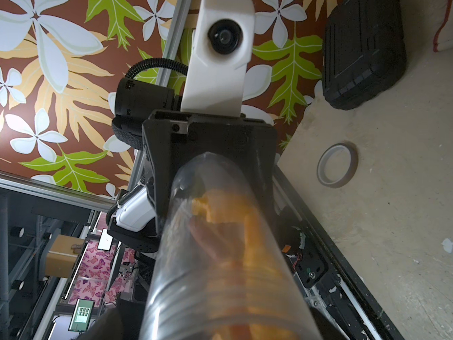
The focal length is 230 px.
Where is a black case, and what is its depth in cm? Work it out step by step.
Location: (365, 58)
Endpoints: (323, 49), (405, 49)
Span in the image = 405 - 323 = 82 px
Physical span: about 16.4 cm
Depth = focal length * physical span / span in the image = 230 * 16.4 / 82 = 46.0 cm
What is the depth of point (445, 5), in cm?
37.7
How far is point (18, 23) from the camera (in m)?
0.502
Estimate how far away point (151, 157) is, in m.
0.151
